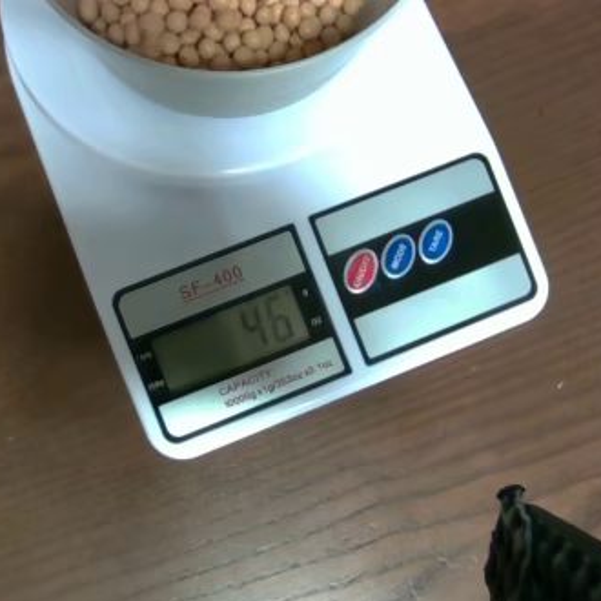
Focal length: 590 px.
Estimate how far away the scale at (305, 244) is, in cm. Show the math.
Physical span ~ 15.0 cm
Opposite edges: (72, 239), (462, 83)
Span in pixels = sqrt((462 - 72)**2 + (239 - 83)**2) = 420 px
Depth = focal length * physical span / span in pixels = 590 * 15.0 / 420 = 21.1 cm
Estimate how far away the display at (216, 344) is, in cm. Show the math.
Physical span ~ 5.1 cm
Opposite edges: (161, 367), (298, 312)
Span in pixels = sqrt((298 - 161)**2 + (367 - 312)**2) = 148 px
Depth = focal length * physical span / span in pixels = 590 * 5.1 / 148 = 20.3 cm
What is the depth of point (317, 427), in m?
0.218
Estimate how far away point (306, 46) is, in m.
0.188
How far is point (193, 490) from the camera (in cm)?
21.3
